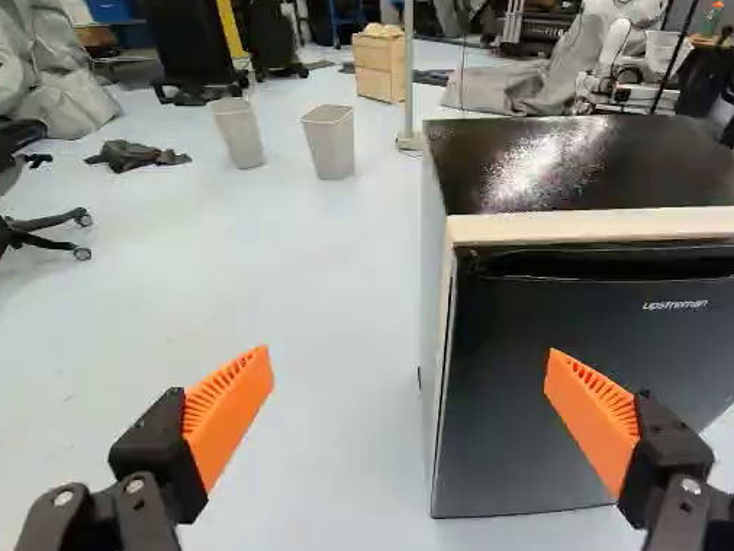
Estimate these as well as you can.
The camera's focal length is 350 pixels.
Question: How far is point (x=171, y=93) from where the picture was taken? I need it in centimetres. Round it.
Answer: 422 centimetres.

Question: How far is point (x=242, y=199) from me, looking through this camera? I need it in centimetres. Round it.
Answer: 217 centimetres.

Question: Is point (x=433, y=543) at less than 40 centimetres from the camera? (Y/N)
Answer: N.

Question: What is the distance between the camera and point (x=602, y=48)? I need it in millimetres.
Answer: 2017 millimetres.

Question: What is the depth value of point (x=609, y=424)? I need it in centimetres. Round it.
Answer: 11 centimetres.

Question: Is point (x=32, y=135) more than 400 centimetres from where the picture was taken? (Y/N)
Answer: N.

